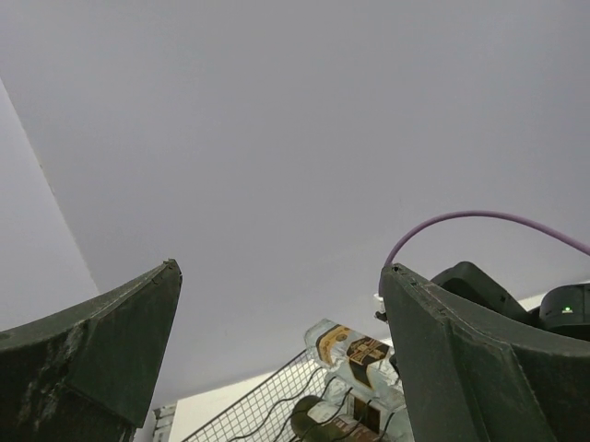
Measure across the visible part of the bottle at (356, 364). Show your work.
Physical span: about 8.1 cm
Edges: (347, 384), (370, 338)
Span in the image = sqrt((370 - 347)^2 + (384 - 338)^2) = 51 px
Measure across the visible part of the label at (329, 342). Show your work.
Physical span: about 6.5 cm
Edges: (321, 359), (339, 325)
Span in the image = sqrt((339 - 321)^2 + (359 - 325)^2) = 38 px
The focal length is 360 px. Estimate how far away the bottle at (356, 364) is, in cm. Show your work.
Depth = focal length * physical span / span in the image = 360 * 8.1 / 51 = 57.2 cm
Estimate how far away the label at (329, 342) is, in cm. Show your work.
Depth = focal length * physical span / span in the image = 360 * 6.5 / 38 = 61.6 cm
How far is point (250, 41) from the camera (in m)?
0.65
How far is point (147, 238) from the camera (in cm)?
72.0
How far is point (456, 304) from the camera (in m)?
0.10
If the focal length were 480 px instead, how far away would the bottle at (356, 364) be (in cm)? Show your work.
Depth = focal length * physical span / span in the image = 480 * 8.1 / 51 = 76.2 cm
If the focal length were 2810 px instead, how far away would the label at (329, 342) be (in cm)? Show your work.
Depth = focal length * physical span / span in the image = 2810 * 6.5 / 38 = 480.7 cm
